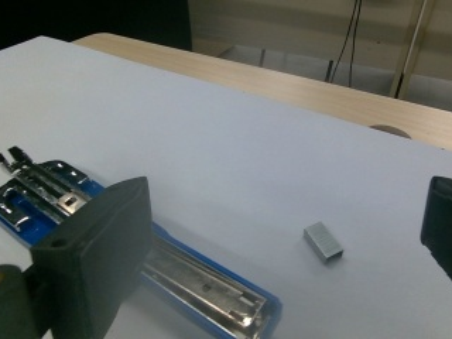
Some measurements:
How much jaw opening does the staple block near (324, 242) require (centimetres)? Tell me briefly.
Approximately 1.5 cm.
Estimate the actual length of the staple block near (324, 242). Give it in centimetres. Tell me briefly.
Around 2.4 cm long.
